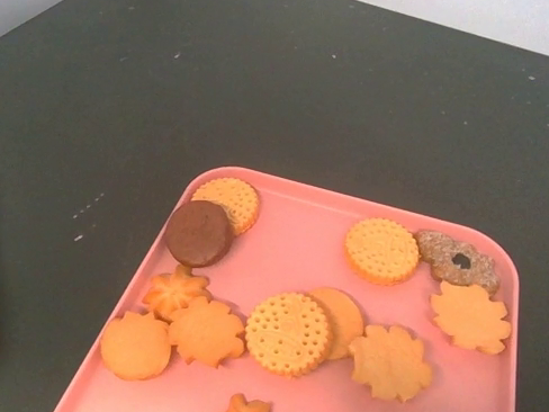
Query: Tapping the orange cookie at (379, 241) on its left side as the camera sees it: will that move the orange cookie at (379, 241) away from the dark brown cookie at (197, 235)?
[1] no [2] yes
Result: [2] yes
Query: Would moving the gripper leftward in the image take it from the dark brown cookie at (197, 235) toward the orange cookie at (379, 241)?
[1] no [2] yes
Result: [1] no
